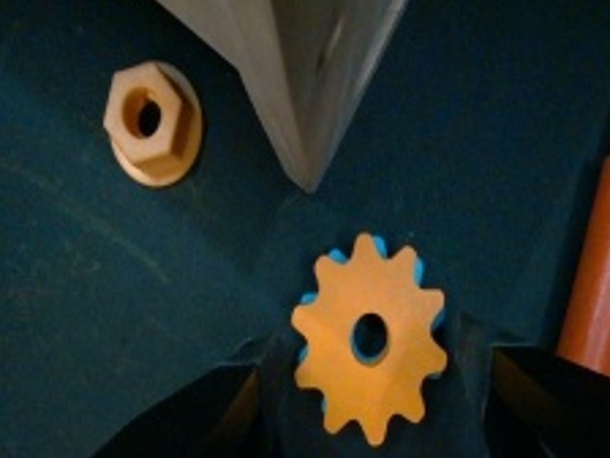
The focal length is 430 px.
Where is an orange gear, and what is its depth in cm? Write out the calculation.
Location: (368, 388)
Opposite edges: (310, 343), (432, 337)
Size in pixels = sqrt((432 - 310)**2 + (343 - 337)**2) = 122 px
True size ~ 4.1 cm
Distance = focal length * true size / size in pixels = 430 * 4.1 / 122 = 14.5 cm
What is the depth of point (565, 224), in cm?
16.0
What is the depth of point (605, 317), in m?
0.146
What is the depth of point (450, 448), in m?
0.161
